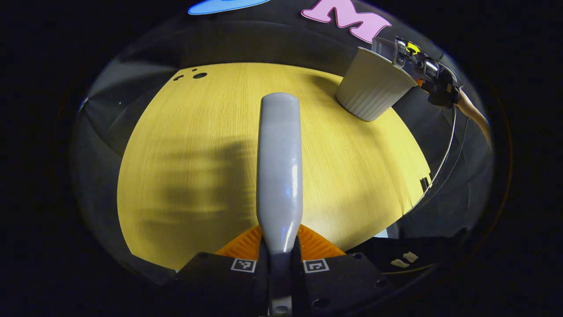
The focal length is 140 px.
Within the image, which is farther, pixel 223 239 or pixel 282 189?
pixel 223 239

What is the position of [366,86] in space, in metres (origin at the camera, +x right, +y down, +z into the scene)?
(0.210, -0.210, 0.254)

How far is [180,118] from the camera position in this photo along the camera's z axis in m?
0.229

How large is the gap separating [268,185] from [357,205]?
0.206 meters

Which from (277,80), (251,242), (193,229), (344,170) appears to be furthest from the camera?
(277,80)

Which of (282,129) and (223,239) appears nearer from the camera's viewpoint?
(282,129)

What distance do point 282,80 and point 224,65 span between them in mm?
223

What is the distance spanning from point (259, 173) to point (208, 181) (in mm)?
133

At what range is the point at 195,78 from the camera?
29.4 centimetres

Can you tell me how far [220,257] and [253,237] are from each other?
0.041 m

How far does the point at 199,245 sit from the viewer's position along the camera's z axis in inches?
5.49

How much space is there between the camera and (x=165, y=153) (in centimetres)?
19.0

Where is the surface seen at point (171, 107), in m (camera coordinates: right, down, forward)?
(-0.262, -0.148, 0.237)

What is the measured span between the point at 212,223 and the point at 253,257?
0.386 feet

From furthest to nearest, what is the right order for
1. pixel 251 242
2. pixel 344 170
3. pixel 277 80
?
1. pixel 277 80
2. pixel 344 170
3. pixel 251 242

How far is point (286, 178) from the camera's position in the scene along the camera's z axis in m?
0.100

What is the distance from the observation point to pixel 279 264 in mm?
82

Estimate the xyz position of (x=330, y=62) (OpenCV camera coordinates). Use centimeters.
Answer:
(19.7, -44.3, 39.8)

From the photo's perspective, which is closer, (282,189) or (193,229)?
(282,189)

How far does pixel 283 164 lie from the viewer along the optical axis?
0.102m

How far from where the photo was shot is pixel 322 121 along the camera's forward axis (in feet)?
0.985

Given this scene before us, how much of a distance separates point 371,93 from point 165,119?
0.491 meters

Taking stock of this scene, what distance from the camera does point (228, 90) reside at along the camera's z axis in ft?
0.946
